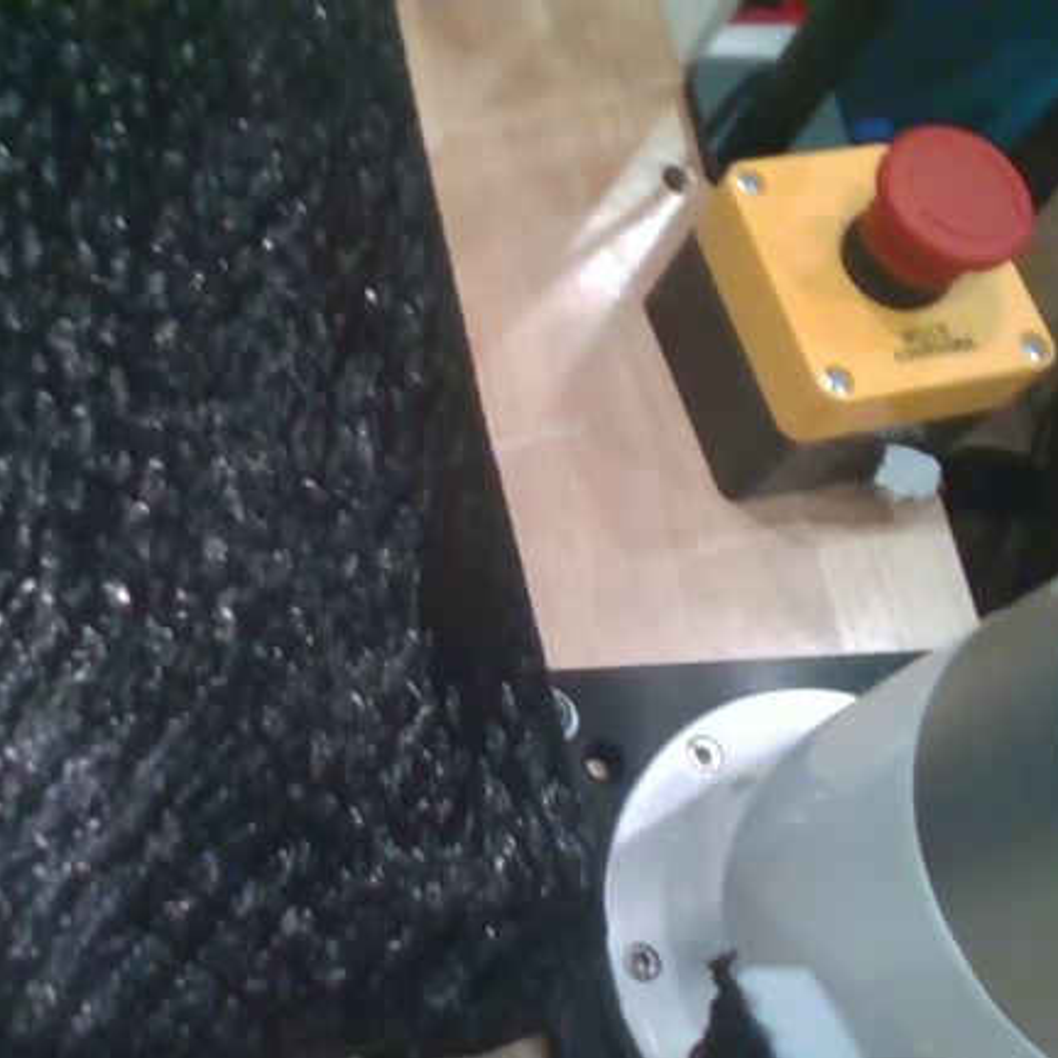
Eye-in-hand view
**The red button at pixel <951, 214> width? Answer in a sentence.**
The real-world width of the red button at pixel <951, 214> is close to 0.036 m.

